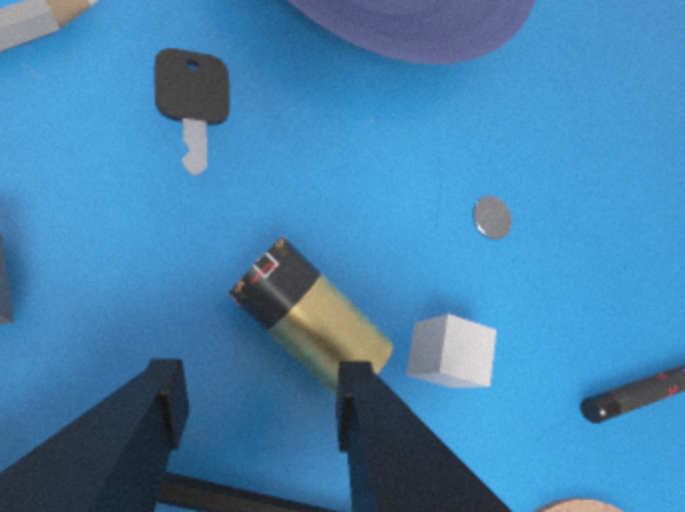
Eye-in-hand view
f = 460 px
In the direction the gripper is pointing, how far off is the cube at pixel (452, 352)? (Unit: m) The cube at pixel (452, 352) is 0.034 meters ahead.
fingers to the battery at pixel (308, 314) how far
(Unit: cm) roughly 2.8 centimeters
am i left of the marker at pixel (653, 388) Yes.
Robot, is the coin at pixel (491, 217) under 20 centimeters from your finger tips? Yes.
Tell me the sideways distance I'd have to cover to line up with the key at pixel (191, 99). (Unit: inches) That's 1.1 inches left.
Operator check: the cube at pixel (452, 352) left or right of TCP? Right, that's it.
